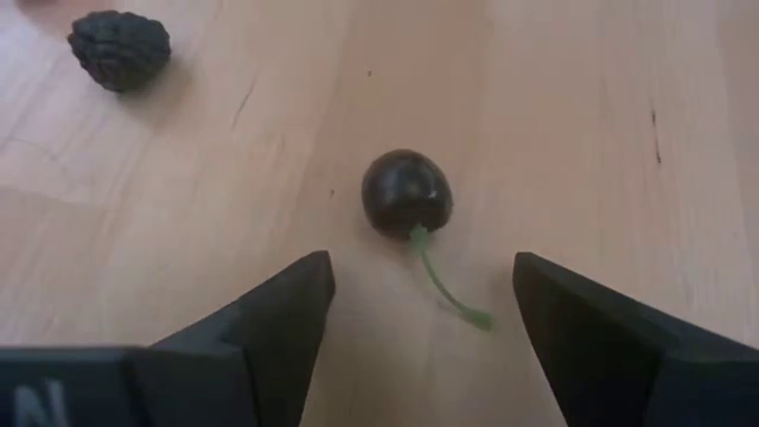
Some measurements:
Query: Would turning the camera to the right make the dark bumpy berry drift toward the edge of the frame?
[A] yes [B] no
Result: [A] yes
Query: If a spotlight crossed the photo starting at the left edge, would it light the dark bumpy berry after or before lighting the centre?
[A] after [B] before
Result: [B] before
